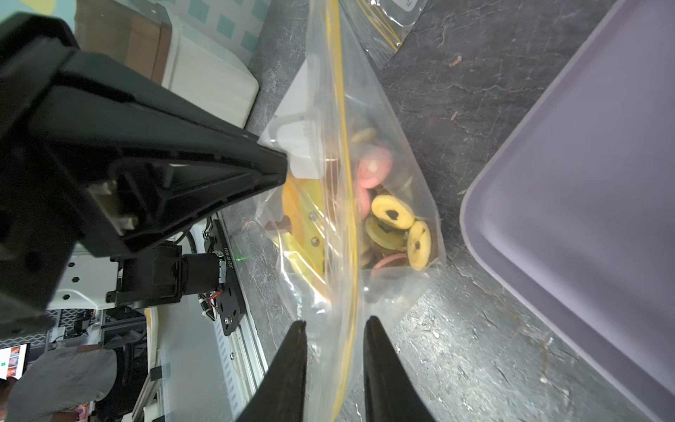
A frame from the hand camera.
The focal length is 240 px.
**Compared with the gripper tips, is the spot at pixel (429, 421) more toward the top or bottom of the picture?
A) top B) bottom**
B)

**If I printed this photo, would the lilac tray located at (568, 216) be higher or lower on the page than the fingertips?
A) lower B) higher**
B)

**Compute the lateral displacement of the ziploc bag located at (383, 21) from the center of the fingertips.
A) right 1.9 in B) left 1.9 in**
A)

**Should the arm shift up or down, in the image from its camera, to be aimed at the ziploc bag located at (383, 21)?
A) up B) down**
A)

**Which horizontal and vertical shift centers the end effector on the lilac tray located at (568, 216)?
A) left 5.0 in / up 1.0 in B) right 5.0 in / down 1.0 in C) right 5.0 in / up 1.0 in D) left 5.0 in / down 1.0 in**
C)

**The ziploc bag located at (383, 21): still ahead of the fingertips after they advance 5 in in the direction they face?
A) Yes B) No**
A)

